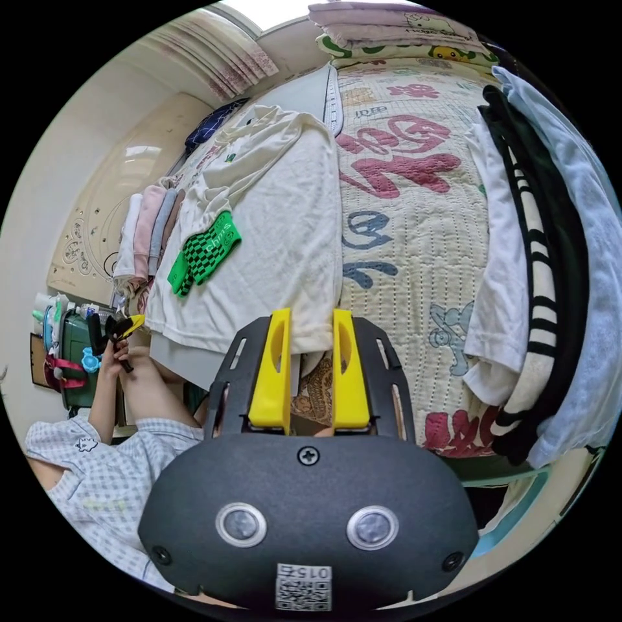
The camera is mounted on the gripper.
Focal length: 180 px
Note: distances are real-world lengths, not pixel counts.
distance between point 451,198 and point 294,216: 32.4 centimetres
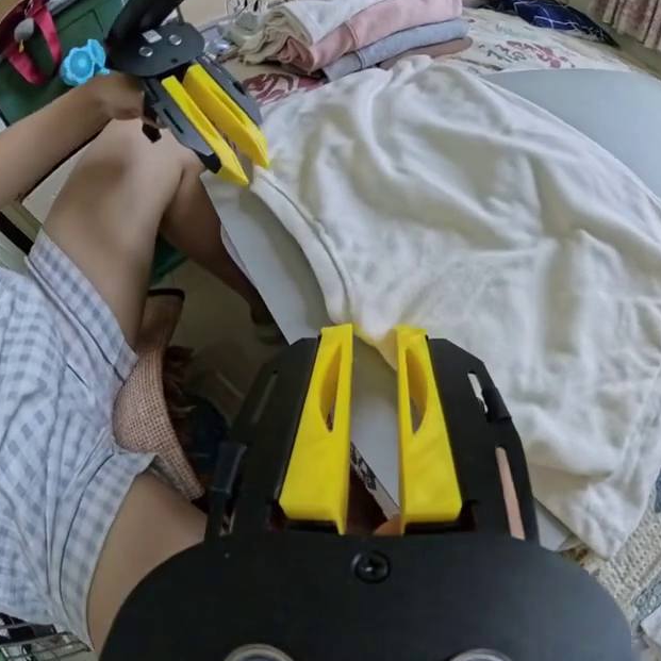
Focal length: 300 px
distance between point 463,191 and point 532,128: 22.2 centimetres
